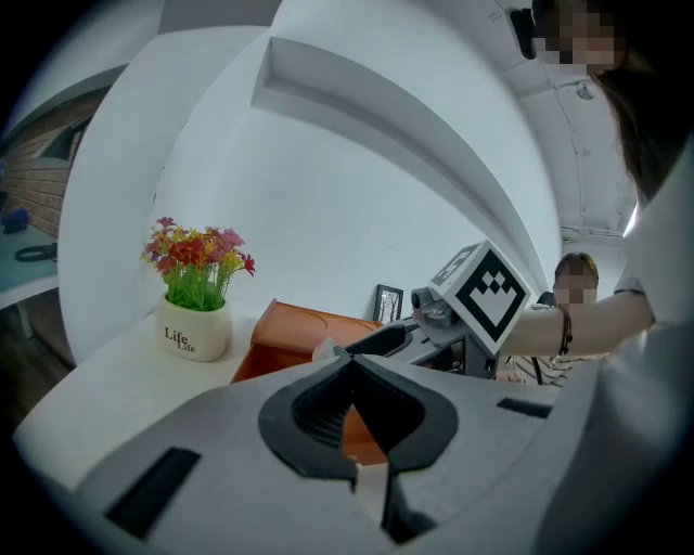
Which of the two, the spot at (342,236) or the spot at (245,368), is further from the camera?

The spot at (342,236)

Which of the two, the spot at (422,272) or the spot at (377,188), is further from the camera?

The spot at (422,272)

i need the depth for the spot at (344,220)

49 centimetres

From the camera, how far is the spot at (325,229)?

47 centimetres

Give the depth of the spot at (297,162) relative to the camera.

41 centimetres

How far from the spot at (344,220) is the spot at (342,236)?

5 centimetres

